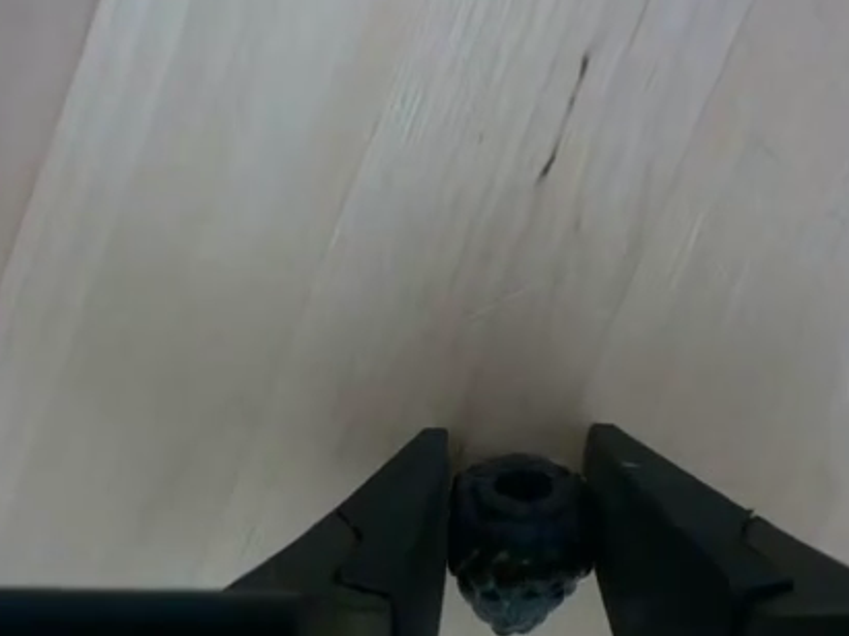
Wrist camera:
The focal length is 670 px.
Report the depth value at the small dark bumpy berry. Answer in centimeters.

8.6 centimeters

